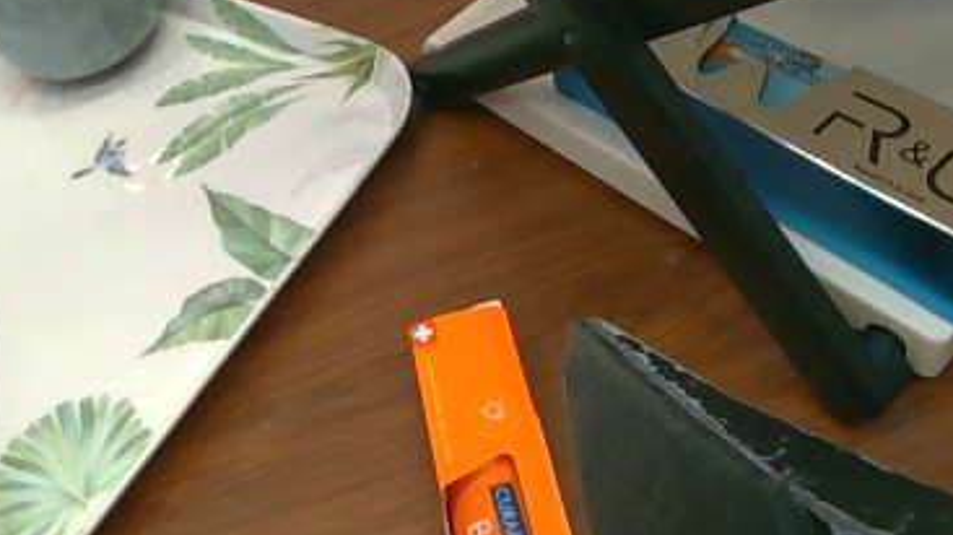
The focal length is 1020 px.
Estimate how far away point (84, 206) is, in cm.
47.9
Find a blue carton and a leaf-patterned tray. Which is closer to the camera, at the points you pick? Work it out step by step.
Blue carton: pixel (925, 196), depth ≈ 31.4 cm
Leaf-patterned tray: pixel (123, 214), depth ≈ 47.0 cm
Depths: 31.4 < 47.0
Closer: blue carton
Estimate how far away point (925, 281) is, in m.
0.326
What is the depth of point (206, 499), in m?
0.378
